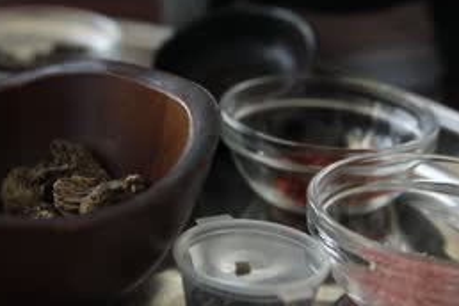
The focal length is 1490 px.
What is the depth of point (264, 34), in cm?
71.8
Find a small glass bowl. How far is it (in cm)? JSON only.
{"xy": [315, 128], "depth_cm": 66.4}
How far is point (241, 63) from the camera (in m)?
0.713
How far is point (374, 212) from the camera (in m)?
0.597
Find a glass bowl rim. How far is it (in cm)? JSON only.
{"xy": [342, 84], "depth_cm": 67.1}
